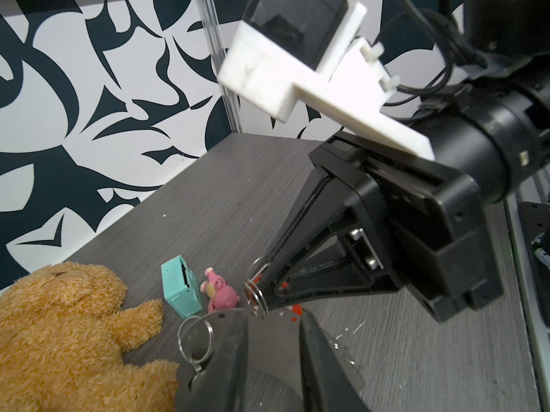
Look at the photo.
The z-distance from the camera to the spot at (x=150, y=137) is 60.8 centimetres.
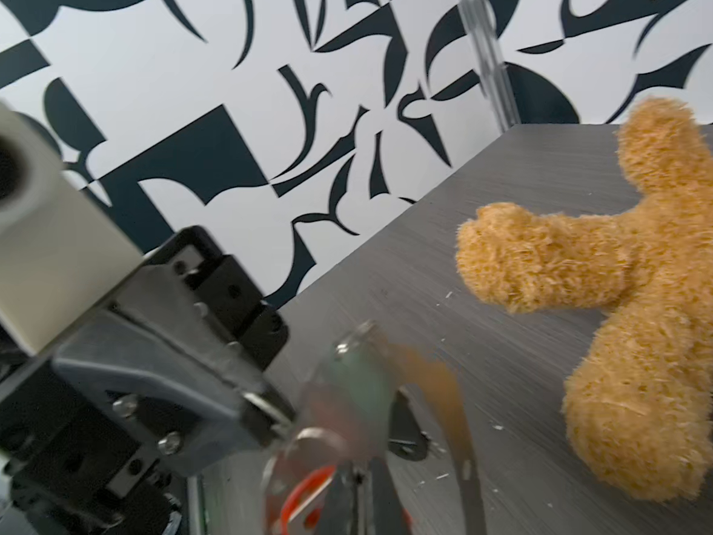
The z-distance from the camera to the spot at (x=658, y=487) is 20.5 centimetres.
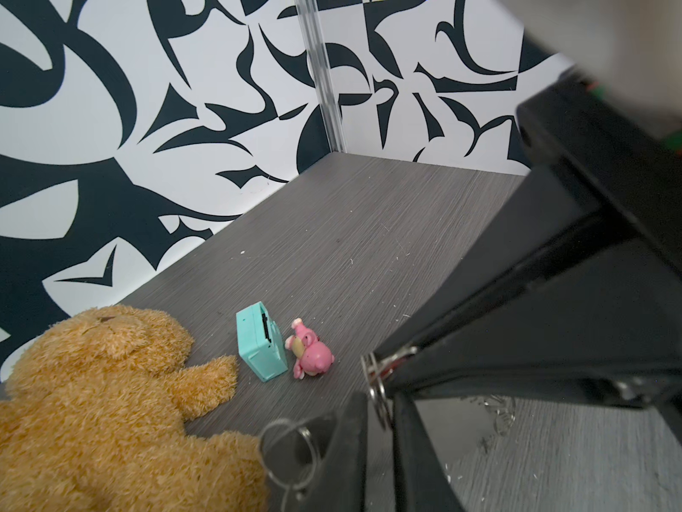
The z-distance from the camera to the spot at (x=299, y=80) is 72.1 centimetres.
